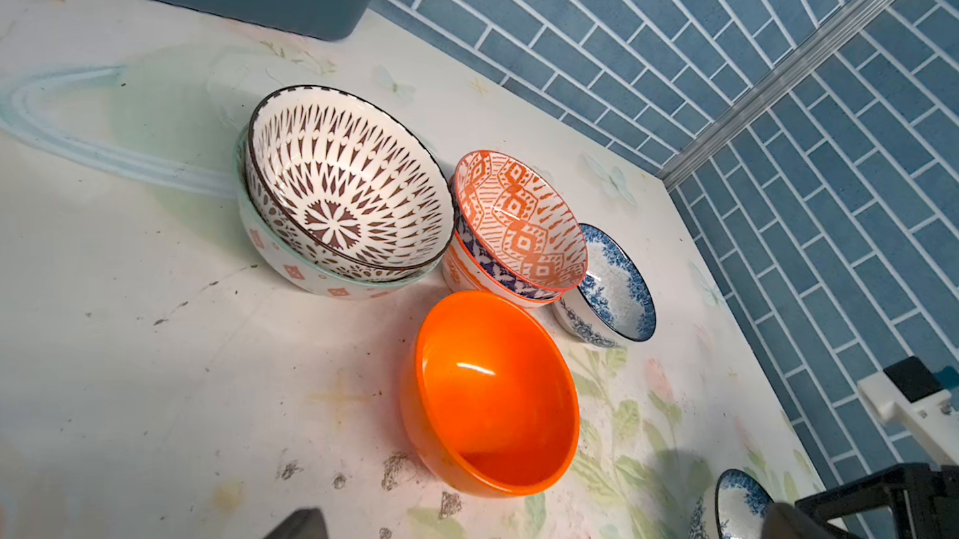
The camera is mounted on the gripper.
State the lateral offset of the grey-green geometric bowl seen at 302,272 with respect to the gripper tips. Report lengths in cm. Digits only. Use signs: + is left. 11.8
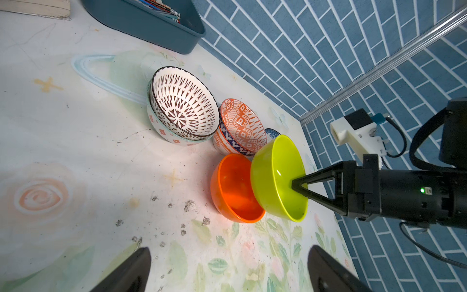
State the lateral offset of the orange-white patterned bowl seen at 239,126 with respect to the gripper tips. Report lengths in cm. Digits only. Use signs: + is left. -2.5
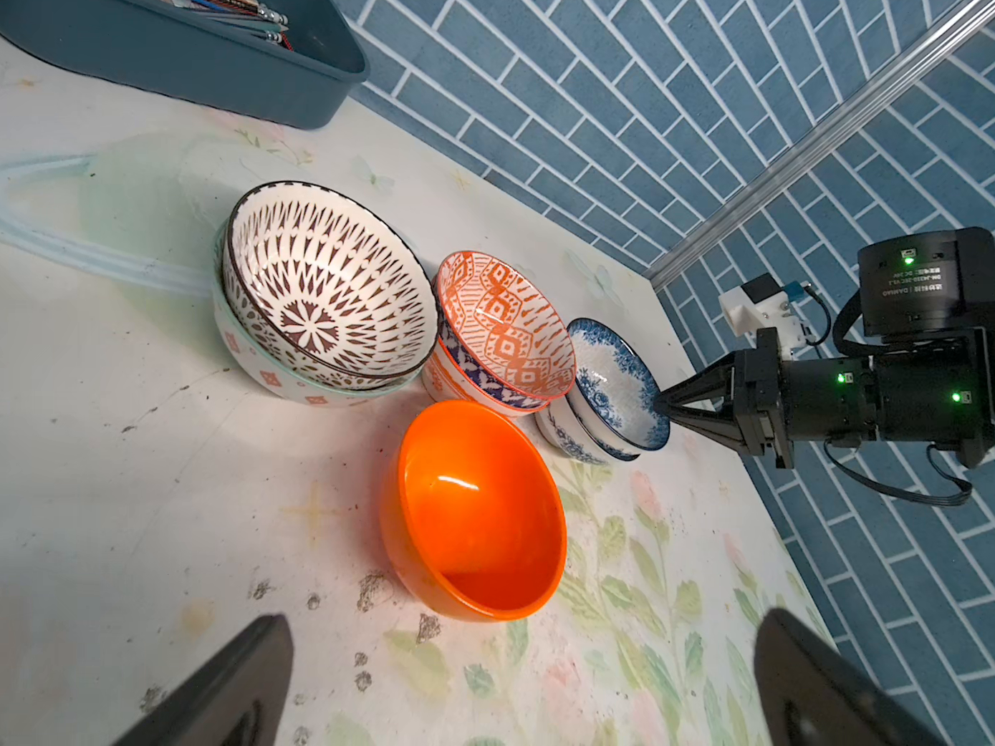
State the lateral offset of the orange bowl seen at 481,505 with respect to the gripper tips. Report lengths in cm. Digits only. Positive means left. 2.5
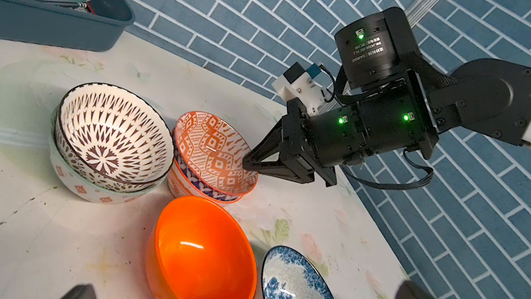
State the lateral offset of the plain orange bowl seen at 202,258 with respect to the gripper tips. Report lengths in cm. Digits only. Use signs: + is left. 4.3
